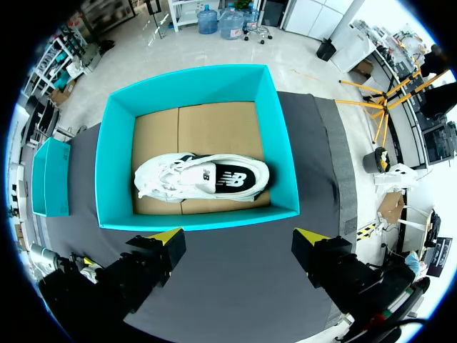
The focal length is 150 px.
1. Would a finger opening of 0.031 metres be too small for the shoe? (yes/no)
yes
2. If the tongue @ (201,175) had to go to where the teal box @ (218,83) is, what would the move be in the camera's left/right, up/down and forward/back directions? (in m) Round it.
right by 0.02; up by 0.21; forward by 0.04
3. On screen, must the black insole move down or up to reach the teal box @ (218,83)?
up
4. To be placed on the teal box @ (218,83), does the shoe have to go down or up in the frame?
up
